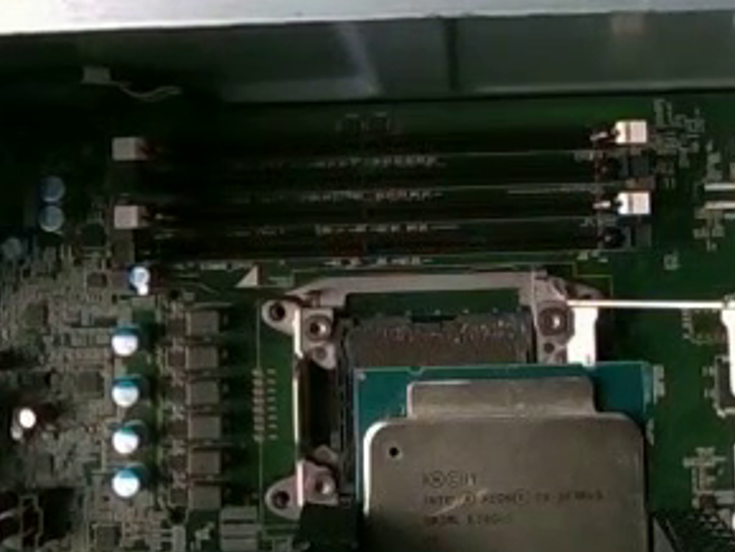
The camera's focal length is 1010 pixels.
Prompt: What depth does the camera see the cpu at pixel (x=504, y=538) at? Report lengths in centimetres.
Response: 15.5 centimetres

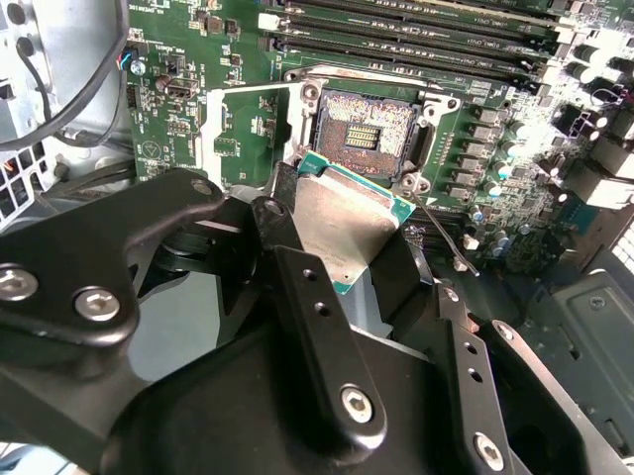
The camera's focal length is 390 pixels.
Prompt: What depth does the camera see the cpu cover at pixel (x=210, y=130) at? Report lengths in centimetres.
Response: 24.2 centimetres

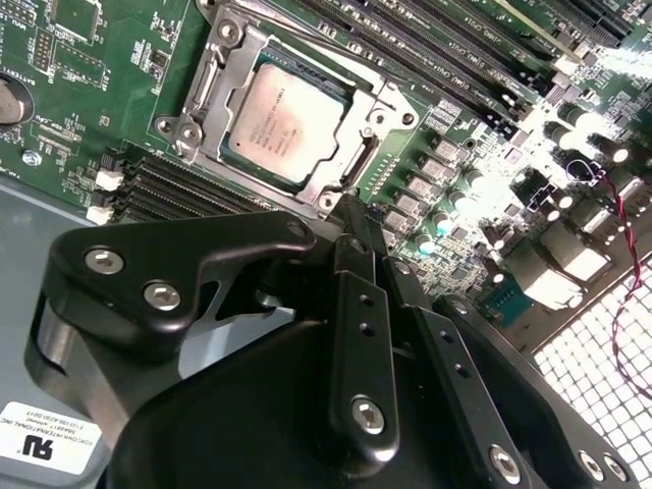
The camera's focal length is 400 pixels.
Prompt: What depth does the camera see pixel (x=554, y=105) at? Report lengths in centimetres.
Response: 16.6 centimetres

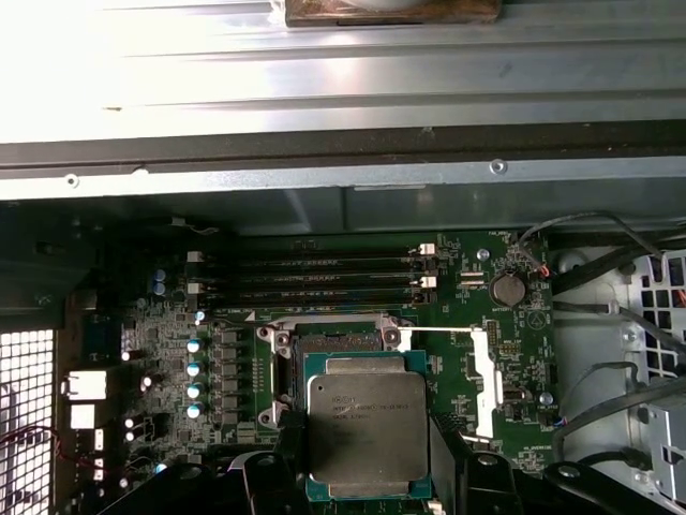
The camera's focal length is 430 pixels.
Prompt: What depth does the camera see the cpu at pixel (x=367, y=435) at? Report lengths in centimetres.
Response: 15.0 centimetres

